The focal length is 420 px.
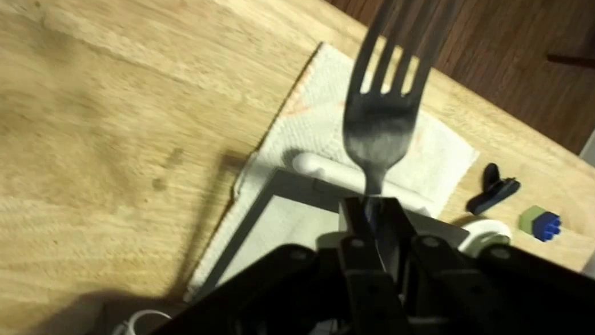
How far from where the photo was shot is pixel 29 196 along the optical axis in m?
0.32

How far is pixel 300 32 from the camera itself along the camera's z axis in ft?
1.21

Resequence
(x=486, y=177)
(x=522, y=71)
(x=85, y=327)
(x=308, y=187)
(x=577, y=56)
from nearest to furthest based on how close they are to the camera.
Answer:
(x=308, y=187)
(x=85, y=327)
(x=486, y=177)
(x=522, y=71)
(x=577, y=56)

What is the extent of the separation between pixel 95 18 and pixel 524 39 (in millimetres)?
2020

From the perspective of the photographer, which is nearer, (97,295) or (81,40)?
(81,40)

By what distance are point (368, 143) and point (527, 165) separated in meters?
0.51

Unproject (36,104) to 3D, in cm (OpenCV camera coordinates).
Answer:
(-18.6, -4.4, 29.8)

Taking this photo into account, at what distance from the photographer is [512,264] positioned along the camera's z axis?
115 mm

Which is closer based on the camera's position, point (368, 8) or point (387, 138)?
point (387, 138)

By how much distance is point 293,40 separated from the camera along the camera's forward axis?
0.37 metres

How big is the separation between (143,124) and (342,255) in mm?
262

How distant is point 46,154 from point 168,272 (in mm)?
153

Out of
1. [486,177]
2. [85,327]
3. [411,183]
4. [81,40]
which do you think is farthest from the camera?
[486,177]

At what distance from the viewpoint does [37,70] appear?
11.45 inches

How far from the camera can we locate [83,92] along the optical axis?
1.011ft

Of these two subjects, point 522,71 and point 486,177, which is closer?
point 486,177

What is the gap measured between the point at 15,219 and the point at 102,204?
61 mm

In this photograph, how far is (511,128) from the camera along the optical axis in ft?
1.78

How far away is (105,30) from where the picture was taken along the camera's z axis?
0.30 metres

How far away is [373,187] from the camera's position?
0.18 m

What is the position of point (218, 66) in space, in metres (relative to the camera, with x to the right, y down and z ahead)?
(-0.065, -0.083, 0.346)

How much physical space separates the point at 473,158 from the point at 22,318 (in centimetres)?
50.7

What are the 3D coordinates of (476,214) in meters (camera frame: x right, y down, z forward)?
(0.242, 0.064, 0.567)
